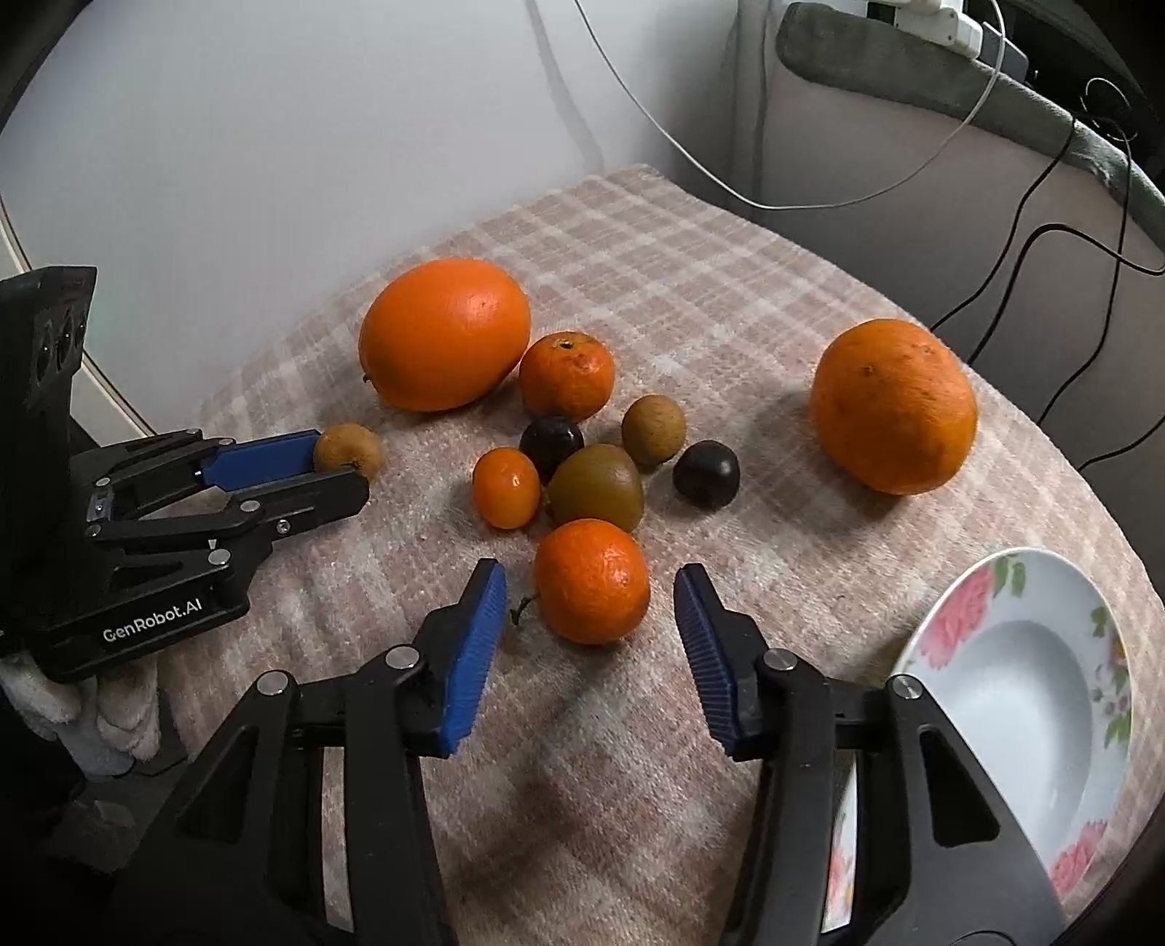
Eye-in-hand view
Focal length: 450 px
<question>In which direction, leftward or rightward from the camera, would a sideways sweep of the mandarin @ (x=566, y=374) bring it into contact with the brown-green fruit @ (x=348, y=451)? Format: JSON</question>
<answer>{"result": "leftward"}</answer>
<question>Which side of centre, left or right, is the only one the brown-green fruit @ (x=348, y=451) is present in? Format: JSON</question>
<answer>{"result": "left"}</answer>
